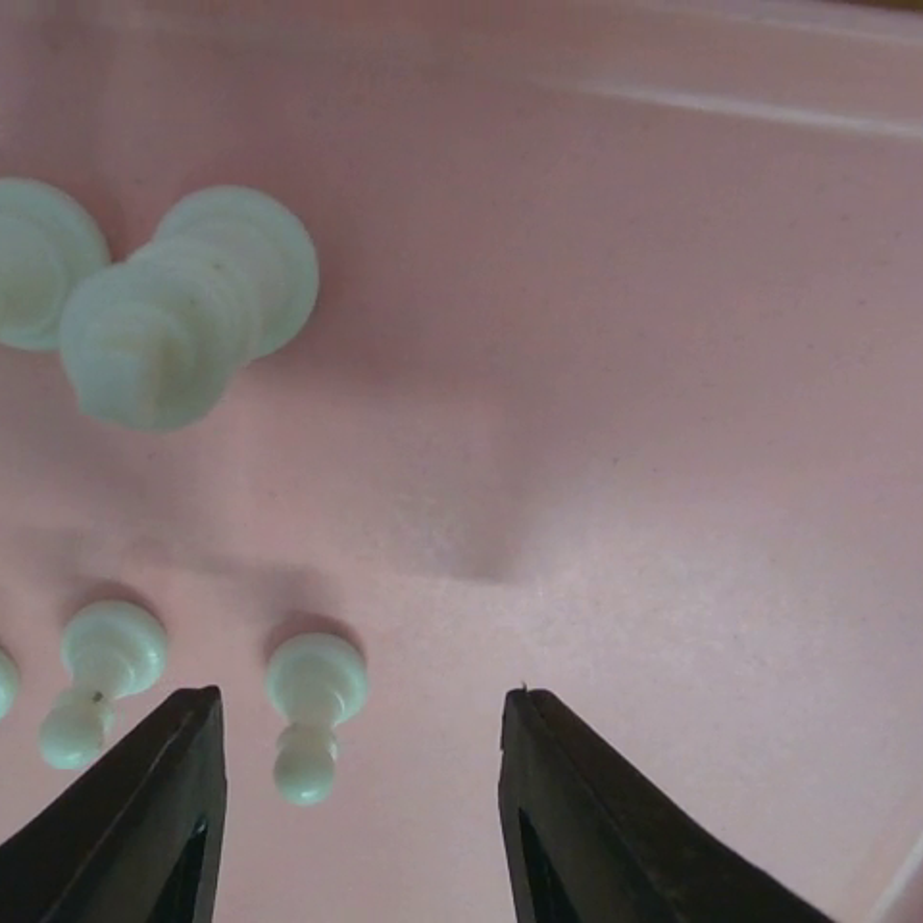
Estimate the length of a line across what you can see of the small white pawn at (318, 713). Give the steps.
Actual size ≈ 2.4 cm
Edge pixels: (318, 635), (318, 802)
Size in the image = 802 − 635 = 167 px
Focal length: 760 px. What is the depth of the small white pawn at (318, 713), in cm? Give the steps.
Depth = focal length × actual size ÷ size in the image = 760 × 2.4 ÷ 167 = 10.9 cm
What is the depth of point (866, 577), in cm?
10.7
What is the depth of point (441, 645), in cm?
11.5
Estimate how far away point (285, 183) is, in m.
0.087
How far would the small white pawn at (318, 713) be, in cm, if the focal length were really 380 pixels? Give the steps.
Depth = focal length × actual size ÷ size in the image = 380 × 2.4 ÷ 167 = 5.5 cm
